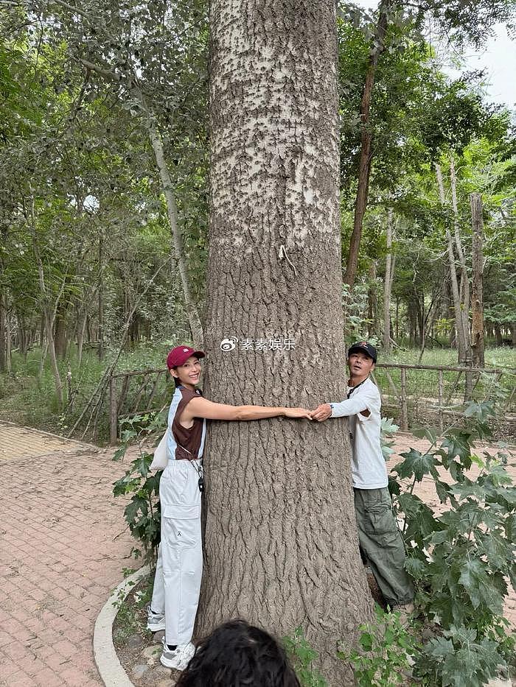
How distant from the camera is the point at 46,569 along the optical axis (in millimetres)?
4270

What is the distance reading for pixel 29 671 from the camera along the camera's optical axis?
2.86 meters

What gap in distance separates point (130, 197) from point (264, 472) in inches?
202

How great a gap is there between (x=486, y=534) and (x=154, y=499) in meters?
3.83

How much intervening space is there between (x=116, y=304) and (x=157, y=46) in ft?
66.7

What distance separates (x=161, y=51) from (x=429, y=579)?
17.1ft

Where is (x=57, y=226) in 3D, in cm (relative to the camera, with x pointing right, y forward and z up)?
(-403, 984, 236)

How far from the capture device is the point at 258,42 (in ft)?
8.56

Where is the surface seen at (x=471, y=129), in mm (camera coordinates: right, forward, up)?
(3660, 8375, 3678)

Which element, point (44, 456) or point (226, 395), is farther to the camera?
point (44, 456)

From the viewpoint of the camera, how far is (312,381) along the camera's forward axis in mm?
2590

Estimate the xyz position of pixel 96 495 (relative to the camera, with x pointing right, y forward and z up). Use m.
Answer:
(-2.09, 6.34, -1.98)

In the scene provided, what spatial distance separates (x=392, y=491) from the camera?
11.1ft

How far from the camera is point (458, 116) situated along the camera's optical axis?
8.19m

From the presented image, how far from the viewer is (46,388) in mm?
14539

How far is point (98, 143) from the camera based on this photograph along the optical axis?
608cm

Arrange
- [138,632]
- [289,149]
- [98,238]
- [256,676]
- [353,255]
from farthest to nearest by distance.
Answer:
[98,238]
[353,255]
[138,632]
[289,149]
[256,676]

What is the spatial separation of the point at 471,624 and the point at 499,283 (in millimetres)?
31409

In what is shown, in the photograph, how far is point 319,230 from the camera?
262cm

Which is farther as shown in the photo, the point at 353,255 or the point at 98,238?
the point at 98,238

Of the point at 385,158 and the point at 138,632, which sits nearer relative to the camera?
the point at 138,632

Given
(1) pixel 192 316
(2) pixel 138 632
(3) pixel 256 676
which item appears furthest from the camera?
(1) pixel 192 316

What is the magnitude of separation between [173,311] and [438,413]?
218 inches
